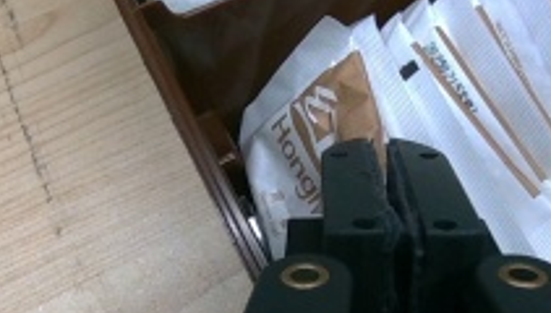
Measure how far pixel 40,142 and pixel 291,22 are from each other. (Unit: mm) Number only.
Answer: 88
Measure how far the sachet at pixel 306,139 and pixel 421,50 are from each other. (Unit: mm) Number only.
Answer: 33
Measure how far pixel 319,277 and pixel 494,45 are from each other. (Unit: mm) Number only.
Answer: 73
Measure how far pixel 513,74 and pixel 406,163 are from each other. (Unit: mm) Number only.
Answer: 37
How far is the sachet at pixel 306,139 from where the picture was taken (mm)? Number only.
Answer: 119
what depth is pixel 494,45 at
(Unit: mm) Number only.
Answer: 120
